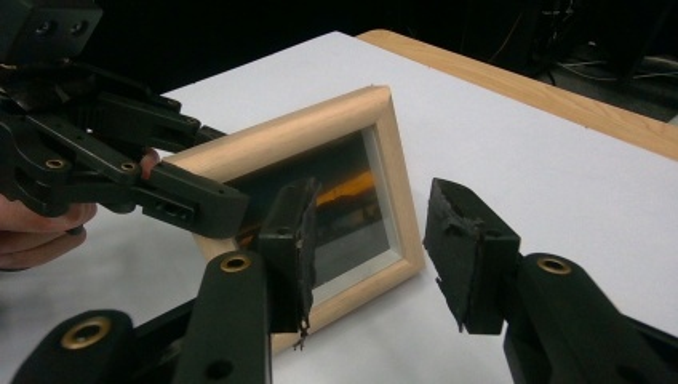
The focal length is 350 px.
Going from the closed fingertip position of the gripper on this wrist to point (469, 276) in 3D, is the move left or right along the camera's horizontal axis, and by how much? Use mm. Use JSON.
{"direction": "right", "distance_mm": 20}

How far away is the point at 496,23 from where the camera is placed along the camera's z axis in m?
1.285

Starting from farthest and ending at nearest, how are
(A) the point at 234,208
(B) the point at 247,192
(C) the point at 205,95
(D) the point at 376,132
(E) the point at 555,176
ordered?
(C) the point at 205,95, (E) the point at 555,176, (D) the point at 376,132, (B) the point at 247,192, (A) the point at 234,208

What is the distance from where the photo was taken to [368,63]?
476 millimetres

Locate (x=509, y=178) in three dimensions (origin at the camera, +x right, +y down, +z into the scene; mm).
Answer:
(147, -12, 295)

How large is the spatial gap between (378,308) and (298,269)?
0.531 ft

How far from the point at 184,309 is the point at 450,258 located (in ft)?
0.202

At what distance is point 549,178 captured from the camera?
291 millimetres

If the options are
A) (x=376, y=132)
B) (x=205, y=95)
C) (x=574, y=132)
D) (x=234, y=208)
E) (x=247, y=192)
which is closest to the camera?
(x=234, y=208)

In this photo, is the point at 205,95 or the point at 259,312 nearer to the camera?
the point at 259,312

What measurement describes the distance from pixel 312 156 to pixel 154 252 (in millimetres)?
167

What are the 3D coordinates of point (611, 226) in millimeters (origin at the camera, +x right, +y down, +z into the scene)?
(200, 24, 251)

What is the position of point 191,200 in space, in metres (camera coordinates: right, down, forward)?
(-0.060, 0.003, 0.143)

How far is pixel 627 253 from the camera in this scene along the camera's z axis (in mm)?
234

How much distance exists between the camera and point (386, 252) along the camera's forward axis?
0.722 feet

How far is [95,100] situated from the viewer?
0.174 meters

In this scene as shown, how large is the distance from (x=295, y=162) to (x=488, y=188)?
0.607 ft

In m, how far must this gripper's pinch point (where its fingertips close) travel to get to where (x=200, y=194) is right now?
0.071

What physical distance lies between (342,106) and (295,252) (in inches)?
4.95

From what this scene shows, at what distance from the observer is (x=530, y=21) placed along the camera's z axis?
4.146 ft

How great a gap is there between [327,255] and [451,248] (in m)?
0.126

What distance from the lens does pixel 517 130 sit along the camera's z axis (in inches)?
13.45

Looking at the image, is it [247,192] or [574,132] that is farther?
[574,132]

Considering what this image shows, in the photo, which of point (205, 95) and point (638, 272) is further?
point (205, 95)

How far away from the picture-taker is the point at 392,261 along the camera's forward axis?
0.707 feet

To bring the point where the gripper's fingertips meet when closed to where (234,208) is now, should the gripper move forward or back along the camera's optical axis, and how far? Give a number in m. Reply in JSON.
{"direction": "forward", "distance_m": 0.033}

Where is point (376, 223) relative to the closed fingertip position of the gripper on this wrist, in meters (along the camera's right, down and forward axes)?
(0.015, 0.010, 0.102)
